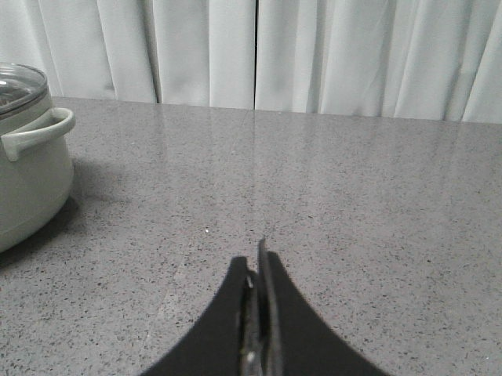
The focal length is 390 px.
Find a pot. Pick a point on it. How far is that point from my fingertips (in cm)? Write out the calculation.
Where the fingertips would meet: pixel (258, 284), depth ≈ 11.7 cm
Pot: pixel (24, 188), depth ≈ 35.5 cm
Forward = object depth - fingertip depth = 35.5 - 11.7 = 23.8 cm
Right of the fingertips ≈ -20.7 cm
Down from the fingertips ≈ -2.3 cm
Straight-line distance = sqrt(forward^2 + right^2 + down^2) = sqrt(23.8^2 + (-20.7)^2 + (-2.3)^2) = 31.6 cm
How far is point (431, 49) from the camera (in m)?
0.664
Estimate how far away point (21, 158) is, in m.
0.346
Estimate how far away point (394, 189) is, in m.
0.497
